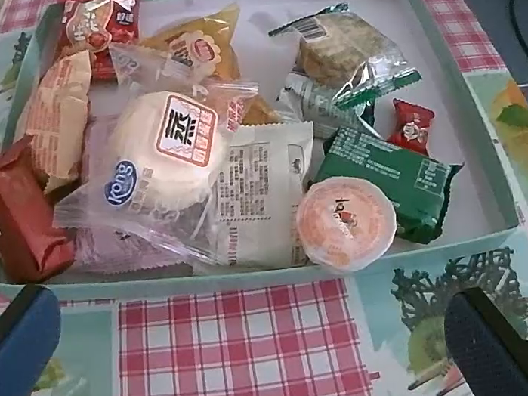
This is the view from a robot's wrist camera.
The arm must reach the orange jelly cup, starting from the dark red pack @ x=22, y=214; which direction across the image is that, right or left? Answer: Right
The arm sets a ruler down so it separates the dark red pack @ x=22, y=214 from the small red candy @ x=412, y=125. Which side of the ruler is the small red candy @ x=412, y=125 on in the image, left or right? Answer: Right
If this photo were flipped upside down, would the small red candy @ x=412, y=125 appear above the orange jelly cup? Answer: No
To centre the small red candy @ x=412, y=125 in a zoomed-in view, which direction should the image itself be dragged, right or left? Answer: Left
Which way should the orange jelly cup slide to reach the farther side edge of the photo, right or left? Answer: Left
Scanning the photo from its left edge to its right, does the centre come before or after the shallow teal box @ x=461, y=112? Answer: Before
